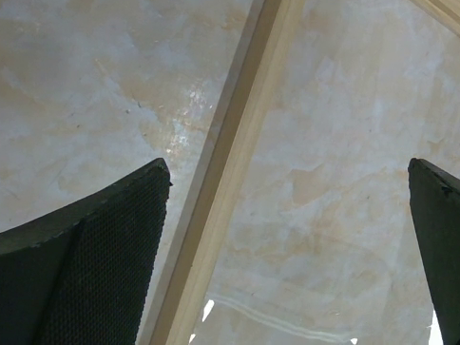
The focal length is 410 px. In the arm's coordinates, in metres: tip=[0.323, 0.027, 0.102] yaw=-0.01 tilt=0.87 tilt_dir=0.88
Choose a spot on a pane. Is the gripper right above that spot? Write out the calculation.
Pane: at (392, 95)
Where the gripper would land: (189, 122)
Gap right in the image ≈ 0.166 m
Gap up in the image ≈ -0.003 m
Image right, in the arm's axes = (cos(yaw), sin(yaw)) = (cos(-0.01), sin(-0.01)) = (1.000, -0.010)
Image up, in the arm's axes = (-sin(yaw), cos(yaw)) = (0.010, 1.000)
Move = gap right × image right + gap up × image up = 0.166 × (1.000, -0.010) + (-0.003) × (0.010, 1.000) = (0.166, -0.005) m
Goal = tip + move = (0.323, 0.027) + (0.166, -0.005) = (0.489, 0.022) m
Length of the move = √(0.166² + (-0.005)²) = 0.166 m
Lined up (within 0.02 m)? 0.166 ≥ 0.02, so no
